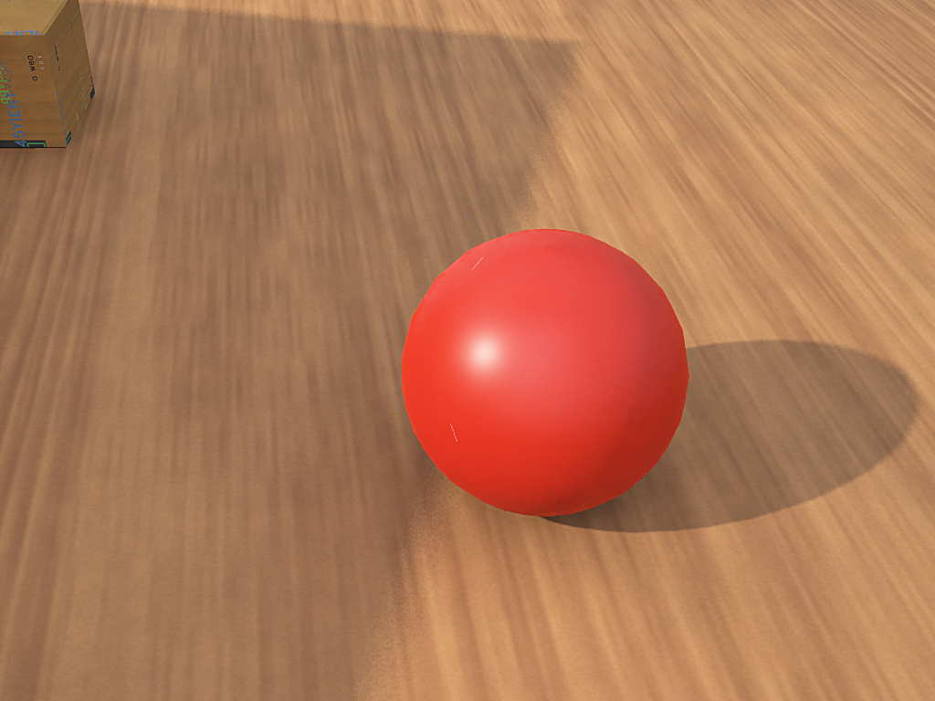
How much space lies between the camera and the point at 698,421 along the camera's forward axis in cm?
26.8

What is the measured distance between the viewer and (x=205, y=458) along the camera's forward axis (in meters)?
0.255

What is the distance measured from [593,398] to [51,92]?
0.236 metres

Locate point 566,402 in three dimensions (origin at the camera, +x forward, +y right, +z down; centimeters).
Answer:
(20.7, 1.7, 0.9)

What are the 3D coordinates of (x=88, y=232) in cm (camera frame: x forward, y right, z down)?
(33.4, -10.8, -3.4)

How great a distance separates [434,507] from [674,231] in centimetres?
13.5

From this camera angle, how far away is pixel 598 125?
1.307ft

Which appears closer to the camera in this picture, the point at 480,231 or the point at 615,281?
the point at 615,281

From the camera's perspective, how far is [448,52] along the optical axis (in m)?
0.450

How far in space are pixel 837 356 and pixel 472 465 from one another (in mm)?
118

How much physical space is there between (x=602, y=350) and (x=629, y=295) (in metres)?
0.013

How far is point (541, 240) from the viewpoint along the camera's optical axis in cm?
22.2

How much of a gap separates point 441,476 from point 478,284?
0.054 meters

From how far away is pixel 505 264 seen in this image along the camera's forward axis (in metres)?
0.217

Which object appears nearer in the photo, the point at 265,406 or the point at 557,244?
the point at 557,244

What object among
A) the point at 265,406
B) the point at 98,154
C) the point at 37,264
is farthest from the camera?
the point at 98,154

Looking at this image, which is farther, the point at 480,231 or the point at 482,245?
the point at 480,231

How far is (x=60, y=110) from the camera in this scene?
14.58 inches

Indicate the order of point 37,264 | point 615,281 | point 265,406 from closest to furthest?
point 615,281 → point 265,406 → point 37,264

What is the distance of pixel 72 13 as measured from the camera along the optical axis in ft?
1.263

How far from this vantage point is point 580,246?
22.0 cm

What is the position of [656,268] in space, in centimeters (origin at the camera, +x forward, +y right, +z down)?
(32.3, 5.2, -2.2)
